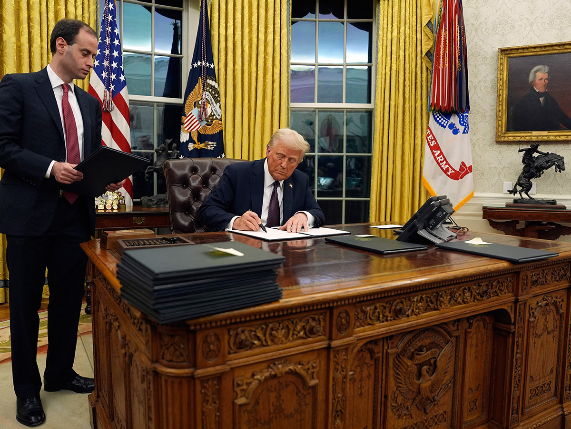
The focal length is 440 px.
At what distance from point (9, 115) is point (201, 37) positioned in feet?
8.73

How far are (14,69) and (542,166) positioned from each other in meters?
4.84

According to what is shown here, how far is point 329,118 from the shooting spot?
5.02 meters

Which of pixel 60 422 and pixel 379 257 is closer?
pixel 379 257

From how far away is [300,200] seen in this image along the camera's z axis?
2.83 m

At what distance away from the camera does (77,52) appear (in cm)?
200

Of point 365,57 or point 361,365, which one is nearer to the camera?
point 361,365

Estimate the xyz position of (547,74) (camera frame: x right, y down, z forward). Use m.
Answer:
(2.70, -1.44, 4.54)

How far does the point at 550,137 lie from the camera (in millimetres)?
4520

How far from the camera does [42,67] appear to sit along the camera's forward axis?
3.68 meters

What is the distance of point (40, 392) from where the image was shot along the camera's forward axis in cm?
227

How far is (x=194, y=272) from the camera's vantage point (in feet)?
3.23

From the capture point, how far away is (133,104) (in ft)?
14.6

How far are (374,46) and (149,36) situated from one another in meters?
2.43

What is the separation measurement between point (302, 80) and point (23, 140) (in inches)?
137

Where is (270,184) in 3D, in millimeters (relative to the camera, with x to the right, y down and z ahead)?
(-96, -185, 2740)

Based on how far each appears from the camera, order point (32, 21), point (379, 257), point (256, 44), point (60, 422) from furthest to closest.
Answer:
point (256, 44), point (32, 21), point (60, 422), point (379, 257)

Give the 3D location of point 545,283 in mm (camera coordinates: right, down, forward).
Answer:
(1075, 284, 1824)

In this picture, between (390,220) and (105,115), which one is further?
(390,220)

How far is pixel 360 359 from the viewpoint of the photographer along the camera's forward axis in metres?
1.40

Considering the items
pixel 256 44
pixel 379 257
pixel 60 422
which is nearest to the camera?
pixel 379 257

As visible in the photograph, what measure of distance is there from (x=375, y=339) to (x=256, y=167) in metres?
1.59

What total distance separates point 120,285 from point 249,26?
12.6ft
